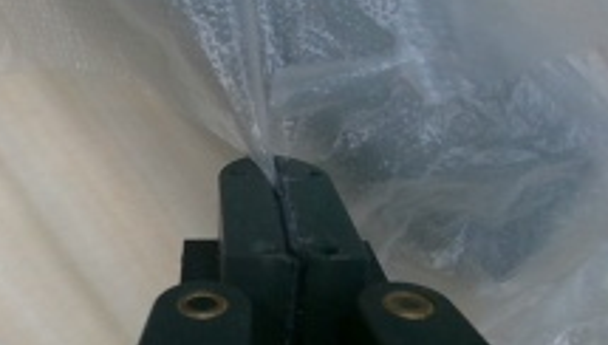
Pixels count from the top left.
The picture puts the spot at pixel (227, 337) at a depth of 0.066 m.
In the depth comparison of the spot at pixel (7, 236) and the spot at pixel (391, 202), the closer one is the spot at pixel (7, 236).
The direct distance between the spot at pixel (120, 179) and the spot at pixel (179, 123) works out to 0.023 m.
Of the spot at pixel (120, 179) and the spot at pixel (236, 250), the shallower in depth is the spot at pixel (236, 250).
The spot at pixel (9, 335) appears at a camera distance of 0.152 m.
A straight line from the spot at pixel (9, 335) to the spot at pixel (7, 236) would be 0.026 m long.
